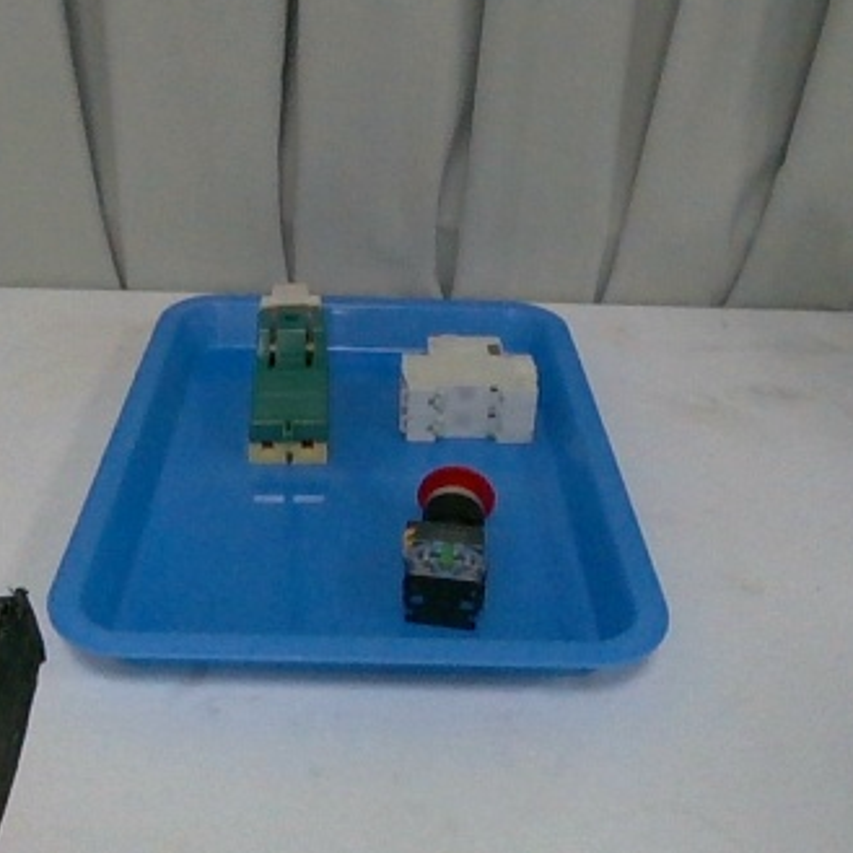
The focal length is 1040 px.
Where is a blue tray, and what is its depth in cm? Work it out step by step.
Pixel: (198, 556)
Edges: (97, 478), (625, 490)
Span in the image = √((625 - 97)² + (490 - 478)²) = 528 px
Actual span ≈ 26.2 cm
Depth = focal length × actual span / span in the image = 1040 × 26.2 / 528 = 51.6 cm
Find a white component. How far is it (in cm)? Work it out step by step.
Pixel: (465, 392)
Edges: (400, 388), (537, 388)
Span in the image = 537 - 400 = 137 px
Actual span ≈ 7.7 cm
Depth = focal length × actual span / span in the image = 1040 × 7.7 / 137 = 58.5 cm
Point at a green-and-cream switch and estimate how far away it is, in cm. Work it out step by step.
Pixel: (289, 377)
Edges: (255, 375), (327, 375)
Span in the image = 327 - 255 = 72 px
Actual span ≈ 4.1 cm
Depth = focal length × actual span / span in the image = 1040 × 4.1 / 72 = 59.2 cm
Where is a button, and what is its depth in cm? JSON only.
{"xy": [447, 556], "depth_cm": 46.3}
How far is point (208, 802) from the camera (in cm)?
39.2
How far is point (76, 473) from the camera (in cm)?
57.3
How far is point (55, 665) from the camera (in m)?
0.450
